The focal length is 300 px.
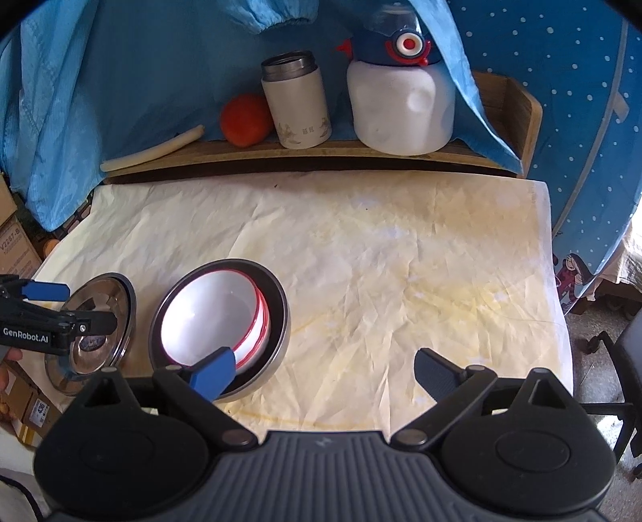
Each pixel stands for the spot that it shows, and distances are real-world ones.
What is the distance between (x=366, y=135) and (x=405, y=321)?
19.1 cm

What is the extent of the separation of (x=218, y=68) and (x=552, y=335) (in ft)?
1.558

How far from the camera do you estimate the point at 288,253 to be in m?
0.312

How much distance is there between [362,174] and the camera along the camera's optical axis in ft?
1.107

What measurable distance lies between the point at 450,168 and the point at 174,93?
0.408 metres

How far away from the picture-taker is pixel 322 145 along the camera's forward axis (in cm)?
31.9

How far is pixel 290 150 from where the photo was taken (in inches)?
12.89

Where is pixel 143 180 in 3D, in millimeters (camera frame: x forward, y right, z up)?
(459, -339, 186)

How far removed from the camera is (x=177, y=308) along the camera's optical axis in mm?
225

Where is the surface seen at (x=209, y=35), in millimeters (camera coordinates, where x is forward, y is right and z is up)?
(250, -140, 297)

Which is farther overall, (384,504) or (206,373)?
(206,373)

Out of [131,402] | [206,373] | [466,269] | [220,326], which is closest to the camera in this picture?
[131,402]

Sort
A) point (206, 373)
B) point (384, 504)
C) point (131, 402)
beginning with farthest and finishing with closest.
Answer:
point (206, 373) → point (131, 402) → point (384, 504)

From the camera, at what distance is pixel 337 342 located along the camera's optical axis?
0.243 meters

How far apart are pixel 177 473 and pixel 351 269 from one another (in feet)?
0.836

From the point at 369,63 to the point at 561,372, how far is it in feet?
1.054

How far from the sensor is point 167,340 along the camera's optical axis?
204 mm

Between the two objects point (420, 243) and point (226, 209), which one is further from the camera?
point (226, 209)

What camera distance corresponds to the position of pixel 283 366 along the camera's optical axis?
0.237 m

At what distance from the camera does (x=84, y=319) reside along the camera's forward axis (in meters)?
0.163

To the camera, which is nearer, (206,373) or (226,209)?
(206,373)

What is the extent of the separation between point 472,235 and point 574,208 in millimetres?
239

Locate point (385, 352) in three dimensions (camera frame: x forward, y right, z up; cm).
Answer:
(23.1, 4.9, -5.9)
